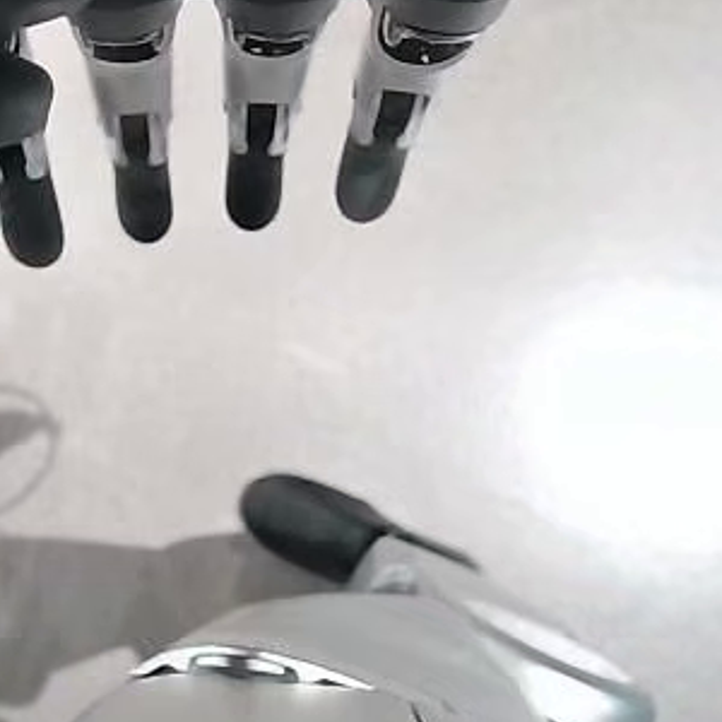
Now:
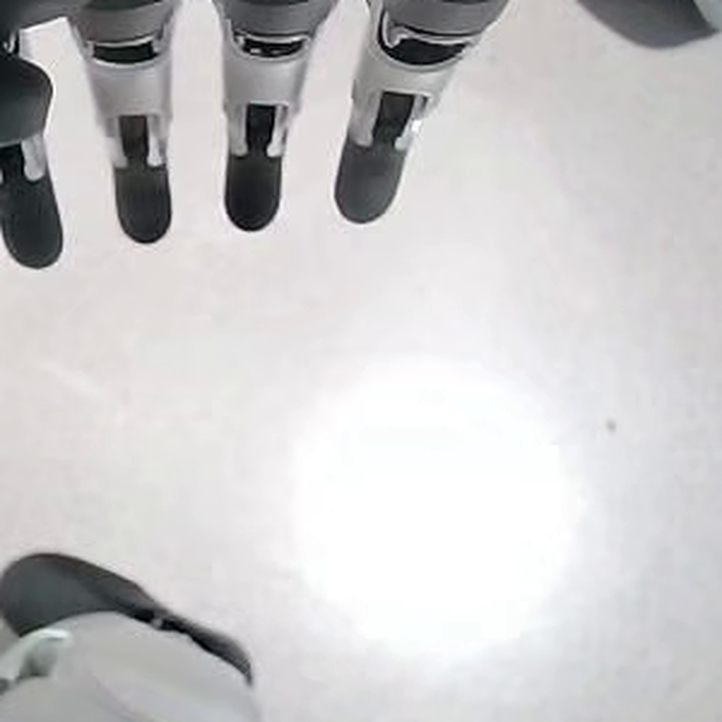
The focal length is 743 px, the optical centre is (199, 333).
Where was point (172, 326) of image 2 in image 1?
[397, 259]
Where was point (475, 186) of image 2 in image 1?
out of view
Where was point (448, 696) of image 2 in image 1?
[688, 627]
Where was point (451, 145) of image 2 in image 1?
[711, 40]
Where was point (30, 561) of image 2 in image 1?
[267, 480]
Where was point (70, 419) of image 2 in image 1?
[301, 351]
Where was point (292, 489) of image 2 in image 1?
[523, 420]
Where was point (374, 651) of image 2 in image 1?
[607, 578]
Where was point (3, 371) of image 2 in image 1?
[238, 306]
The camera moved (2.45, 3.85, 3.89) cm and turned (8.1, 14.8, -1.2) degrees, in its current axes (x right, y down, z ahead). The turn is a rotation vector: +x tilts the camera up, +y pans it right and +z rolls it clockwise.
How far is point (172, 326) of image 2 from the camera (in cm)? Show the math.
Same point in image 1: (397, 259)
Lens distortion: small
Without the rotation = (397, 259) rotated by (-8.1, -14.8, 1.2) degrees = (200, 368)
Shift in y = 368 - 326 = 42 px
Pixels from centre = 368 - 333 = 35 px
Depth = (focal length · move down - pixels from centre · move ahead) / shift = (743 · 3.85 - 35 · 3.89) / 42 = (2860.55 - 136.15) / 42 = 2724.4 / 42 = 64.9 cm
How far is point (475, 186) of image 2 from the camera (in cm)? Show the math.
Same point in image 1: out of view, so can't triangulate
Depth by eye ≈ 70.2 cm
